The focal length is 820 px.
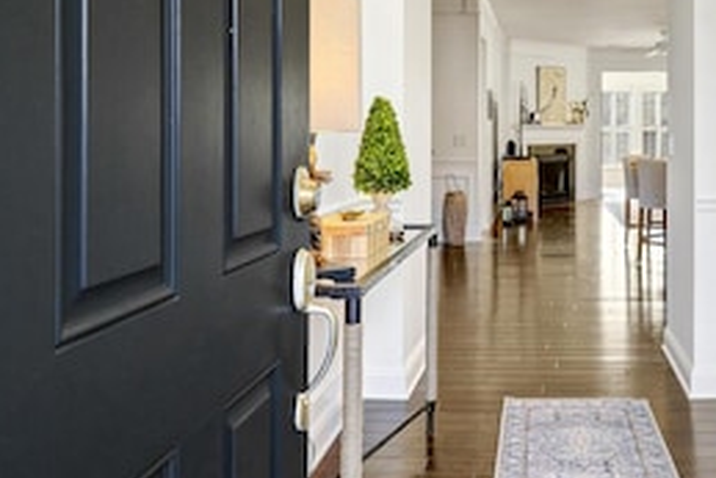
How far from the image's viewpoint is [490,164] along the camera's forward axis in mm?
9695

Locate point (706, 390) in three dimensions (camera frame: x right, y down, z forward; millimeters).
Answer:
(1509, 667, 3432)

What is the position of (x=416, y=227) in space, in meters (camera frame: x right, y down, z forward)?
(0.24, -0.05, 3.26)

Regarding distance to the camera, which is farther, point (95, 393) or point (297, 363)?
point (297, 363)

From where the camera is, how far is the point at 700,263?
3.41m

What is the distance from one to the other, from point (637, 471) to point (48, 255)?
2475mm

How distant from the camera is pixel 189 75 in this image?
97 cm

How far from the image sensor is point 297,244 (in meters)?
1.35

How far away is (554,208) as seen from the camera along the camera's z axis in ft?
40.2

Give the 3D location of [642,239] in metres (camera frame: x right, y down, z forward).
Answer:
(2.57, 0.01, 7.11)

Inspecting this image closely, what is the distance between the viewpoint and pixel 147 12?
34.5 inches

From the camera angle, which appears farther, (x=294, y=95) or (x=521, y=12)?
(x=521, y=12)

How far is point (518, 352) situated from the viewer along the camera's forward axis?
14.2 feet

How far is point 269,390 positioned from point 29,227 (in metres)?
0.66

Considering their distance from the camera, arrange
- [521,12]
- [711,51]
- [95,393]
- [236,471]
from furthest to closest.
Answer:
[521,12] > [711,51] > [236,471] > [95,393]

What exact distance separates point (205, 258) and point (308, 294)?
0.31 meters

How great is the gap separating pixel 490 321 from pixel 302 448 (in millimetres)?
3731

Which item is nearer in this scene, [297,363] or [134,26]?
[134,26]

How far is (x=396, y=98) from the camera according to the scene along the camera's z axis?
11.8 feet

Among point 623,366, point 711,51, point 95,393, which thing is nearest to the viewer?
point 95,393

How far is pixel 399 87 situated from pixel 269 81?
8.07 feet

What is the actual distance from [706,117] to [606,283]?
3007 millimetres

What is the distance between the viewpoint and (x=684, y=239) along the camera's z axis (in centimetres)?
366
